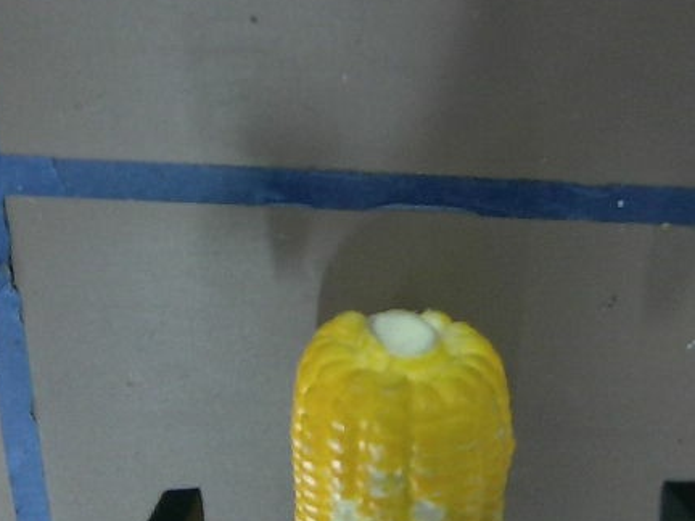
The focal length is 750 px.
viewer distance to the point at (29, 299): 193 millimetres
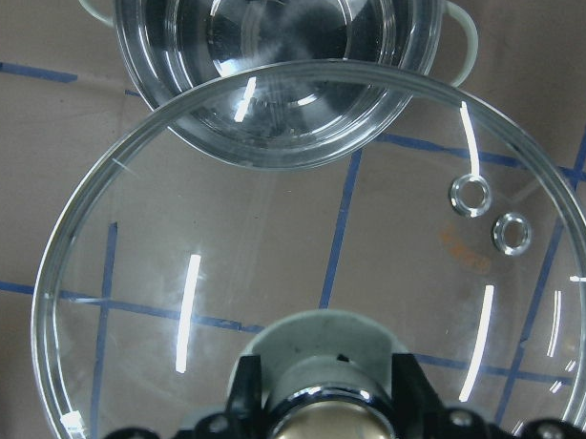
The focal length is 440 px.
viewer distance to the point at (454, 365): 513 millimetres
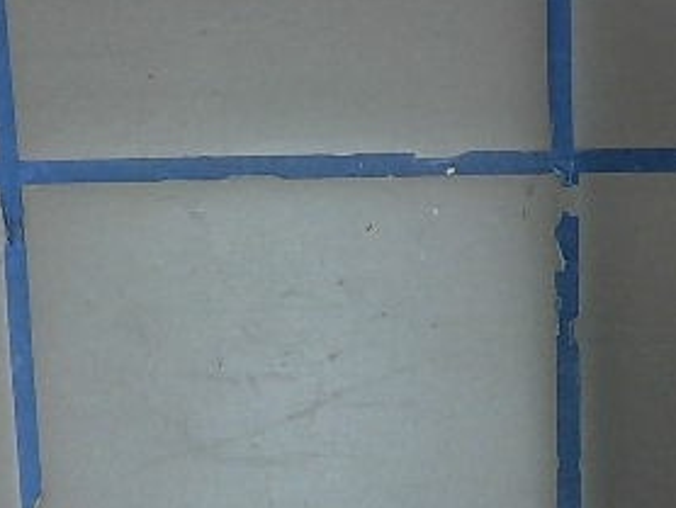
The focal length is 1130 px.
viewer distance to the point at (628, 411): 478 millimetres
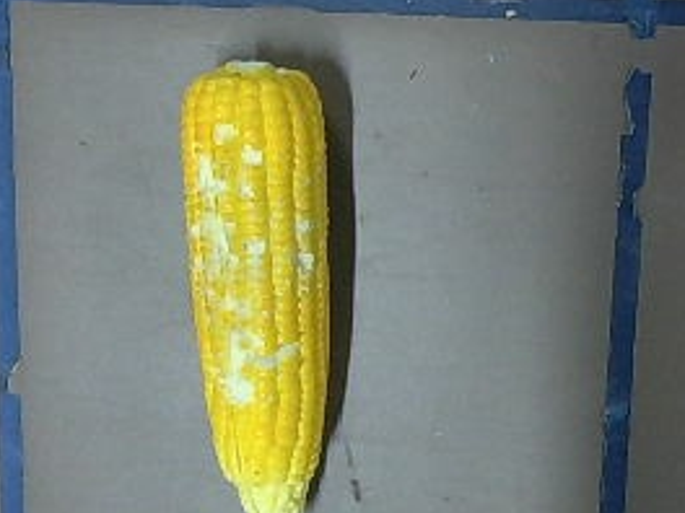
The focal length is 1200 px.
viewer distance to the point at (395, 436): 482 millimetres
